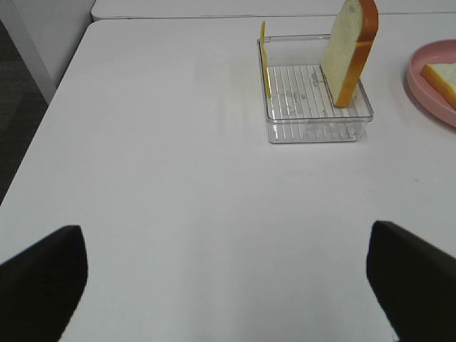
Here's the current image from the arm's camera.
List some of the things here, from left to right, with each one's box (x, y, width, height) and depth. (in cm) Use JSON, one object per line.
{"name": "bread slice", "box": [321, 0, 57, 107], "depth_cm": 45.0}
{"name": "pink plate", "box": [407, 39, 49, 88], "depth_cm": 57.5}
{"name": "bread slice", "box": [421, 63, 35, 46], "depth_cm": 52.1}

